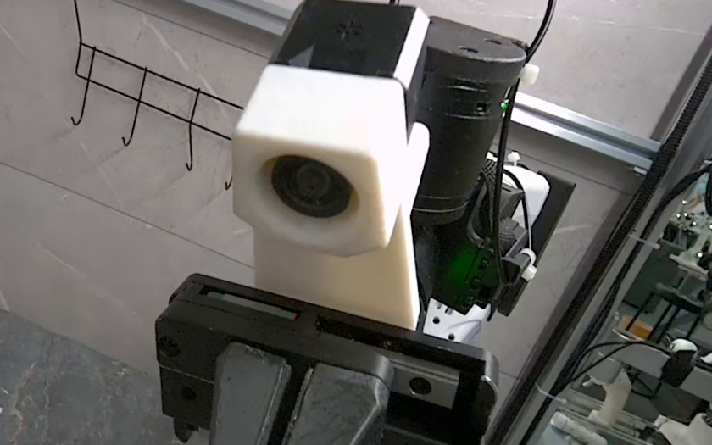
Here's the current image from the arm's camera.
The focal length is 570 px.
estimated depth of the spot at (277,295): 7 in
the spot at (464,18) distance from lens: 28 in
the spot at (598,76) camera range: 29 in
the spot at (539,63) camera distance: 29 in
